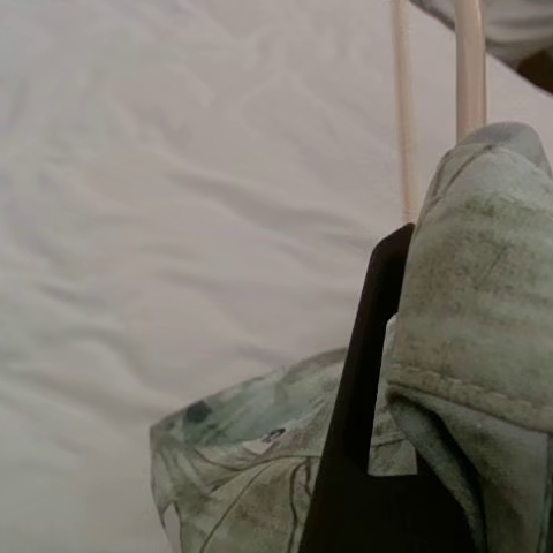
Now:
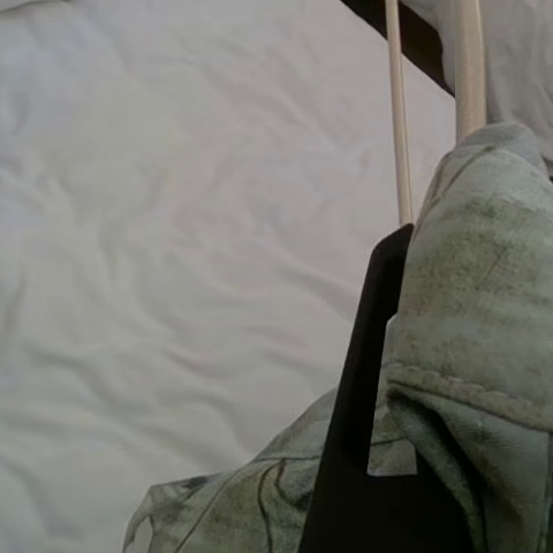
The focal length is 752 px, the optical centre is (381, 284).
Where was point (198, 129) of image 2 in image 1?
[68, 29]
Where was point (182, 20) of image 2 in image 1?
out of view
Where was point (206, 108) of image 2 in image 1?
[76, 5]
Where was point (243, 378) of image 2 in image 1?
[137, 305]
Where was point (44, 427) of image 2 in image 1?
out of view
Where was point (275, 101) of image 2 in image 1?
out of view
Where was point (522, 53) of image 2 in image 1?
out of view
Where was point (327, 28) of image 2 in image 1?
out of view
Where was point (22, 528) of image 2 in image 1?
out of view
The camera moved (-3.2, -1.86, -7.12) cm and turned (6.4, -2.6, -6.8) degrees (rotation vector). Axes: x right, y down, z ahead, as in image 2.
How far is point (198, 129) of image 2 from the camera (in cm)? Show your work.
Same point in image 1: (68, 29)
Lens distortion: small
With the camera's turn undone = (68, 29) rotated by (-6.4, 2.6, 6.8) degrees = (142, 92)
Disparity in x = 142 - 198 = -56 px
Pixels from centre = 142 - 381 = -239 px
Depth = (focal length * move right - pixels from centre * move ahead) / disparity = (752 * (-3.2) - (-239) * (-7.12)) / (-56) = (-2406.4 - 1701.68) / (-56) = -4108.08 / (-56) = 73.4 cm
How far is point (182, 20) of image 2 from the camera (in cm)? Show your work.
Same point in image 1: out of view, so can't triangulate
Estimated depth ~ 87.4 cm
